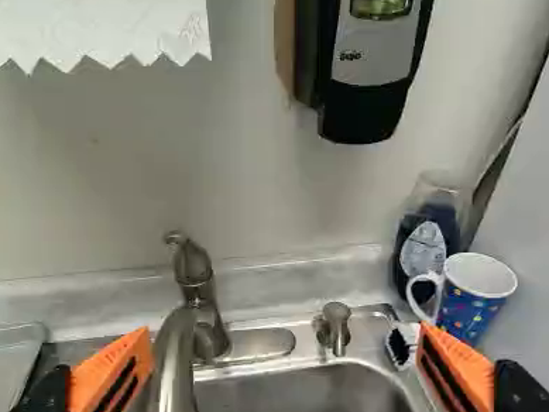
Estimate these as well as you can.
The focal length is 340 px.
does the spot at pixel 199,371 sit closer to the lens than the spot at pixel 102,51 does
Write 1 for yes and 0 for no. 0
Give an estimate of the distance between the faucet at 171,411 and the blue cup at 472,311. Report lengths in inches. ~15.1 inches.
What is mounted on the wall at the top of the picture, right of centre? It is a black and grey soap or sanitizer dispenser.
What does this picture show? It shows a gripper with orange fingers over a metal kitchen sink, with a faucet, a mug and a bottle nearby.
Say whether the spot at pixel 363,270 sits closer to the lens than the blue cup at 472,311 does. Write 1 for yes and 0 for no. 0
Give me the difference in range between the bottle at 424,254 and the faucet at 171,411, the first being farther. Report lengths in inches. ~10.0 inches.
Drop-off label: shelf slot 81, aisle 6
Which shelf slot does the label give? The label gives shelf slot 81.
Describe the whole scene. A stainless steel sink with a metal faucet sits against a pale wall, with a black and grey dispenser mounted above it. A blue patterned mug, a brush and a bottle of dark liquid stand at the right side of the sink. Two orange gripper fingers reach in from the bottom of the picture.
